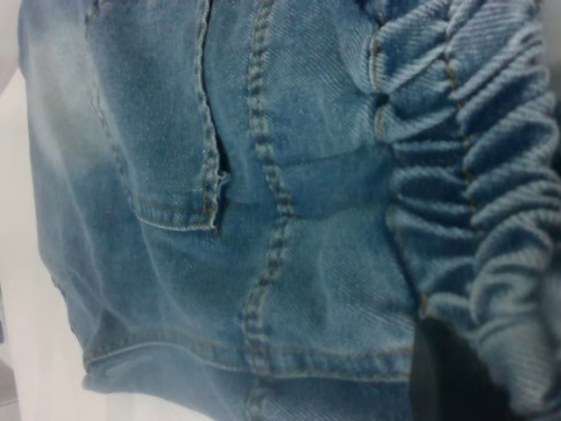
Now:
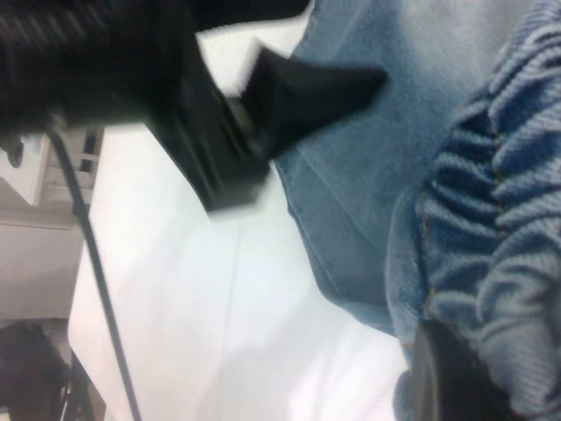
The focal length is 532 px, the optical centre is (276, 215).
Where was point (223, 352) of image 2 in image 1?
out of view
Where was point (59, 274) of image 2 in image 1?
out of view
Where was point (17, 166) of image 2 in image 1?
[2, 342]
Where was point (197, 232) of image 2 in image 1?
[56, 363]
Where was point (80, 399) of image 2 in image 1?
out of view
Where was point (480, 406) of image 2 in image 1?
on the gripper
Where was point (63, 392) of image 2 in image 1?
out of view
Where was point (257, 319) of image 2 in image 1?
out of view
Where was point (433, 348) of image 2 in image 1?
on the gripper
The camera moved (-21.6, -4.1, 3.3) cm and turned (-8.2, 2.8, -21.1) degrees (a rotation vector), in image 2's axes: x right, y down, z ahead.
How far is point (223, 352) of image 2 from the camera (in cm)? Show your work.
Same point in image 1: out of view, so can't triangulate
Depth by eye ≈ 50.4 cm
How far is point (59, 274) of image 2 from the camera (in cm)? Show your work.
Same point in image 1: out of view, so can't triangulate
Depth by eye ≈ 319.9 cm
